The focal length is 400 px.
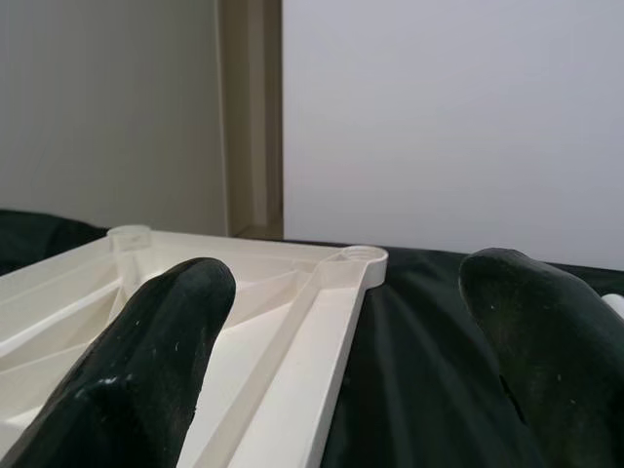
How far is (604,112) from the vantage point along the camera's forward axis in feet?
1.60

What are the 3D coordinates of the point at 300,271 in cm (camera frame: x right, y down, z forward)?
(-1.4, 4.9, 45.2)

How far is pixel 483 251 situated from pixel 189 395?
2.87 inches

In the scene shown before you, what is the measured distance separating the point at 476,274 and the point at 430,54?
496mm

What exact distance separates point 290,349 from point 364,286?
0.14 m

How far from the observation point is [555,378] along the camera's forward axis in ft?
0.22

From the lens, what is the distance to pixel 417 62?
51.9 cm

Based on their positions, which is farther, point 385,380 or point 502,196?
point 502,196

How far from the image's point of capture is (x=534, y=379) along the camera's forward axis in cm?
7.2

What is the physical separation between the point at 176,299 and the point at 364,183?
50.1cm

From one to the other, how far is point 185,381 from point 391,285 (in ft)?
1.46

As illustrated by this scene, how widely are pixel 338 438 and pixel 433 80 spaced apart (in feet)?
1.48

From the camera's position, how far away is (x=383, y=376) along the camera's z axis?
12.00 inches

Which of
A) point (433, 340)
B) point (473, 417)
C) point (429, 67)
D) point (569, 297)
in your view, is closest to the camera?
point (569, 297)

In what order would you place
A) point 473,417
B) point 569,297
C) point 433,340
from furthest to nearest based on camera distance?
point 433,340, point 473,417, point 569,297

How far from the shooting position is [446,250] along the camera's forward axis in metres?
0.55

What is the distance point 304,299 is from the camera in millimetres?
395

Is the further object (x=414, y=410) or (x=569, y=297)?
(x=414, y=410)

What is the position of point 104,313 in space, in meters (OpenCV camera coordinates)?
(-0.204, 0.083, 0.384)

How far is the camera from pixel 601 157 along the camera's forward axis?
497 millimetres

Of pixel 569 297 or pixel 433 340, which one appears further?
pixel 433 340

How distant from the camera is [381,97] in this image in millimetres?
535

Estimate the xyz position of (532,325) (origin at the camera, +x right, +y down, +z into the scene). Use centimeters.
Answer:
(4.1, 1.8, 7.3)
